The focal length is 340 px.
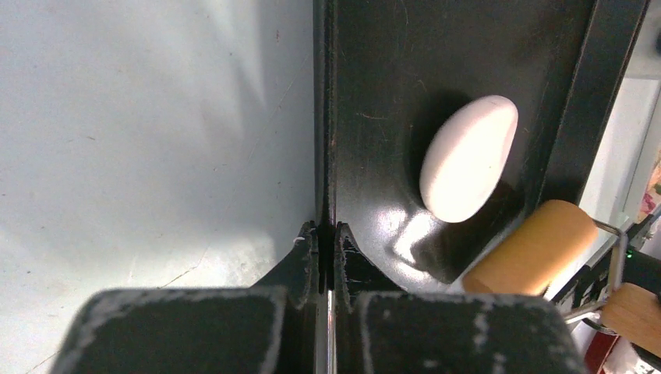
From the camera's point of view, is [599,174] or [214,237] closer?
[214,237]

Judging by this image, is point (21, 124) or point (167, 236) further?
point (167, 236)

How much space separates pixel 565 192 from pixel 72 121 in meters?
0.30

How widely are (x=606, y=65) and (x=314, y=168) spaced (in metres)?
0.23

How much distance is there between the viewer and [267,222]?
136 millimetres

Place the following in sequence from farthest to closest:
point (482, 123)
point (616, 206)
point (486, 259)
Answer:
point (616, 206) → point (486, 259) → point (482, 123)

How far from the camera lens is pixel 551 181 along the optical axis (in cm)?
26.0

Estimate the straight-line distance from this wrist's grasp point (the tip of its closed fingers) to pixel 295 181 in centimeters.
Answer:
2.8

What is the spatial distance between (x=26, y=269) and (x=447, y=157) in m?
0.16

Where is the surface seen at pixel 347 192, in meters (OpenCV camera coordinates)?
(0.006, 0.002, 0.151)

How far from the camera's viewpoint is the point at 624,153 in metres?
0.36

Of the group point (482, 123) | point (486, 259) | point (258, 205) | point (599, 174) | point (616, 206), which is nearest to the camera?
point (258, 205)

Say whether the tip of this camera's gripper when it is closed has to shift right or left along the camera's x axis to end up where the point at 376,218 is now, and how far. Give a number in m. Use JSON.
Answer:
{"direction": "right", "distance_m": 0.024}

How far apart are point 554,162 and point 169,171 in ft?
0.88

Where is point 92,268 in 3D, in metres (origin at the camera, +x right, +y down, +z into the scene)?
(-0.077, 0.026, 0.106)

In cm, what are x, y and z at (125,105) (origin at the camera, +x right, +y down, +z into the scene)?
(-6.0, -2.4, 9.6)

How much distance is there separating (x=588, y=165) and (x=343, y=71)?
22.2 centimetres

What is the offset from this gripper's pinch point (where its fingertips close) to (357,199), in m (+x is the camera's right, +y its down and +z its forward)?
(0.013, -0.014, 0.007)

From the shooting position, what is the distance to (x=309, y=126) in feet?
0.43

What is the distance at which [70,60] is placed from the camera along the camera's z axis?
86mm

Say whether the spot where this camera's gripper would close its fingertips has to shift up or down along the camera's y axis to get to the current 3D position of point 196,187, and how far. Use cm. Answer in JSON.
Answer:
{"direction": "up", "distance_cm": 1.9}

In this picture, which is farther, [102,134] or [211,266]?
[211,266]

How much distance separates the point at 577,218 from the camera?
0.23 m

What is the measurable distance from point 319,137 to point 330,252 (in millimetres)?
41

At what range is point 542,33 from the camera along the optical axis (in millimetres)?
196

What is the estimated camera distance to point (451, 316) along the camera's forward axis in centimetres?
3.3

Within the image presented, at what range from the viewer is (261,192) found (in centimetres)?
13.0
